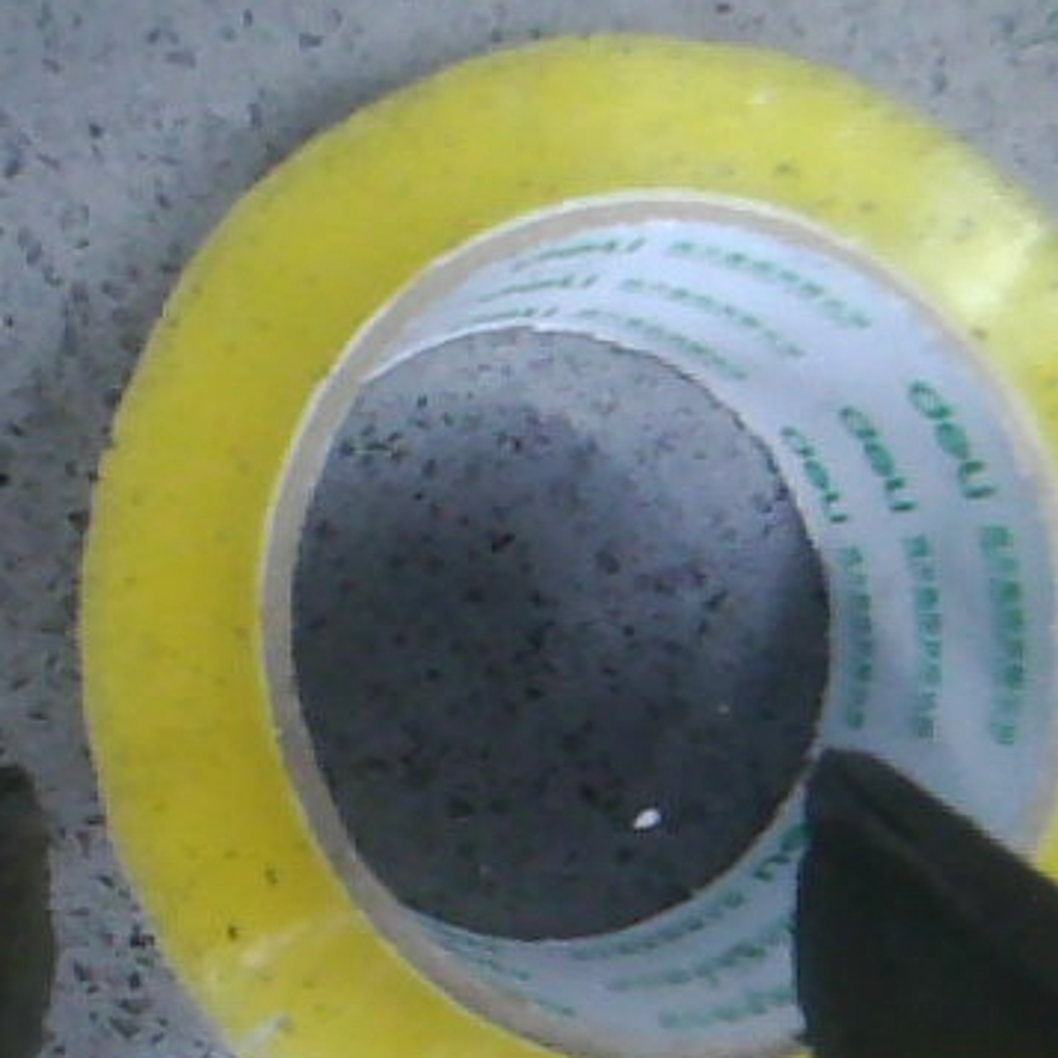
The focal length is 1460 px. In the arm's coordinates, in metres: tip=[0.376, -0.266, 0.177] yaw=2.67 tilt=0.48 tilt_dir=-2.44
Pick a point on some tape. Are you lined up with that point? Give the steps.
Tape: at (727, 214)
Spot straight below the gripper: (396, 914)
Offset right in the image ≈ 0.031 m
Offset up in the image ≈ 0.065 m
Image right, in the arm's axes = (cos(yaw), sin(yaw)) = (cos(2.67), sin(2.67)) = (-0.891, 0.454)
Image up, in the arm's axes = (-sin(yaw), cos(yaw)) = (-0.454, -0.891)
Move = offset right * image right + offset up * image up = 0.031 * (-0.891, 0.454) + 0.065 * (-0.454, -0.891) = (-0.057, -0.044) m
New position = tip + move = (0.376, -0.266) + (-0.057, -0.044) = (0.319, -0.310) m
Distance to move = sqrt((-0.057)^2 + (-0.044)^2) = 0.072 m
Lined up (within 0.02 m)? 0.072 >= 0.02, so no
